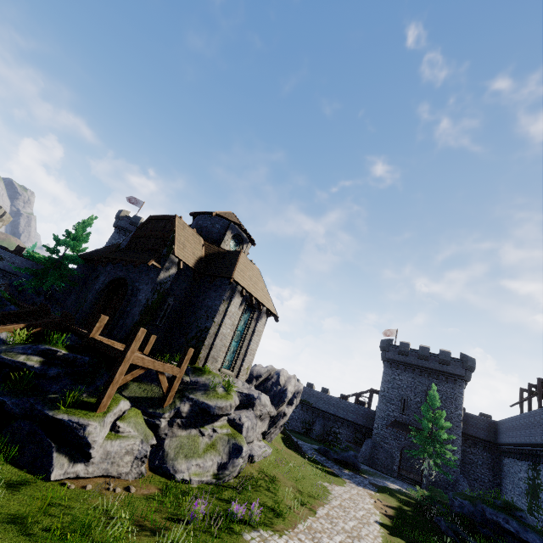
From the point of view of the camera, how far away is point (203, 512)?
31.5ft

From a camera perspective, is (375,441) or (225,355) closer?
(225,355)

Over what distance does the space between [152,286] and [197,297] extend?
10.5 feet

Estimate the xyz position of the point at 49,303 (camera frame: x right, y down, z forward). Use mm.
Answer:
(-20008, 2869, 24484)

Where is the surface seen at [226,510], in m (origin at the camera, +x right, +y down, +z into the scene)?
(-1.69, 9.08, 10.32)

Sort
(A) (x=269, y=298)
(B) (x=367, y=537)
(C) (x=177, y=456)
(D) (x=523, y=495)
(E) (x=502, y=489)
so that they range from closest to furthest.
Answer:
(C) (x=177, y=456) → (B) (x=367, y=537) → (A) (x=269, y=298) → (D) (x=523, y=495) → (E) (x=502, y=489)

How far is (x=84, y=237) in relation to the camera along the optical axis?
25344 millimetres

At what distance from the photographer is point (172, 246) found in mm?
17438

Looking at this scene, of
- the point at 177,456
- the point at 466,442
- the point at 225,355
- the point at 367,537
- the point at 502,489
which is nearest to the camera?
the point at 177,456

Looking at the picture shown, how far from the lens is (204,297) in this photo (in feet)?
59.9

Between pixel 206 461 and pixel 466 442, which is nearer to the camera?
pixel 206 461

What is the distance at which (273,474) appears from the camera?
1535cm

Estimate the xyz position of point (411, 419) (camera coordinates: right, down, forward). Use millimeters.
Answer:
(18635, 19768, 36250)

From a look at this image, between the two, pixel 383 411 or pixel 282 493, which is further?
pixel 383 411

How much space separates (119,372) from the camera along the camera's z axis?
1037 centimetres

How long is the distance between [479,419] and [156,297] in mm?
42511

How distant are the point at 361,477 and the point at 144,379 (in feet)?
77.4

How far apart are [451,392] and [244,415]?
33348 mm

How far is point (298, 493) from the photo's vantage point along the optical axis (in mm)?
14719

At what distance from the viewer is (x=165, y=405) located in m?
12.4

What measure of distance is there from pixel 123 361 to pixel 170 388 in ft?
10.00

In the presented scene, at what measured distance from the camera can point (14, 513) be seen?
6527 millimetres

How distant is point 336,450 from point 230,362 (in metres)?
18.7
